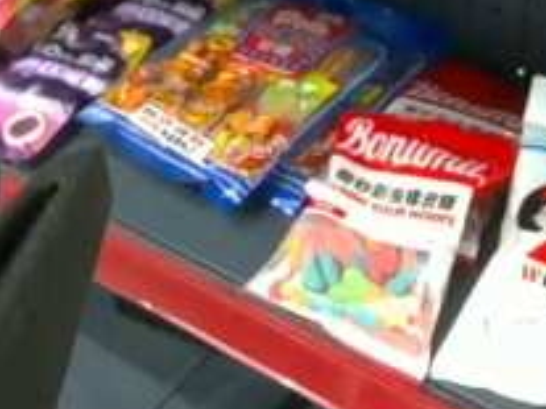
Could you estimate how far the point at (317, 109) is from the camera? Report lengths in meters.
Its depth is about 0.622 m.

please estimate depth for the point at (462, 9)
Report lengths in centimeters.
The camera is 66.3 cm from the point at (462, 9).

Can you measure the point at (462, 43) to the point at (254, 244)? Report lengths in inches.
It's about 9.8 in.

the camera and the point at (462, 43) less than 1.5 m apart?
Yes

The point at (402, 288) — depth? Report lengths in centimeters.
Maybe 50.6 cm.

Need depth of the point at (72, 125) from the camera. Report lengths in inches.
The depth is 26.4 in.

